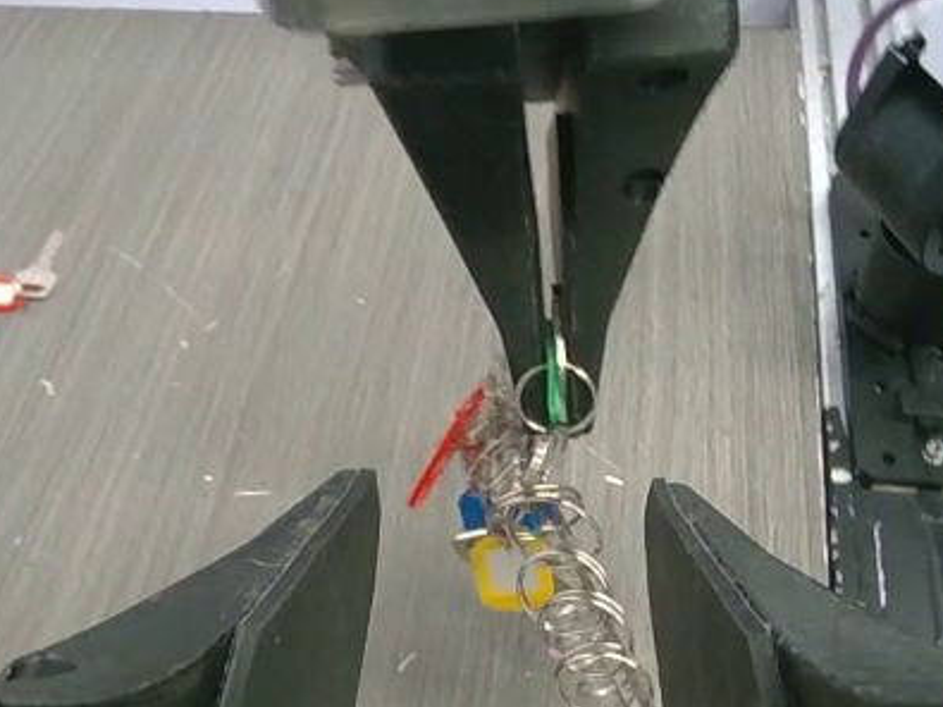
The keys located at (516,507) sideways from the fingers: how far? Laterally, the keys located at (516,507) lies away from the gripper tips by 0.1cm right.
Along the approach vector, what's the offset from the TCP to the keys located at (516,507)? Only counting the approach direction, the keys located at (516,507) is forward of the fingertip plane by 4.0cm.
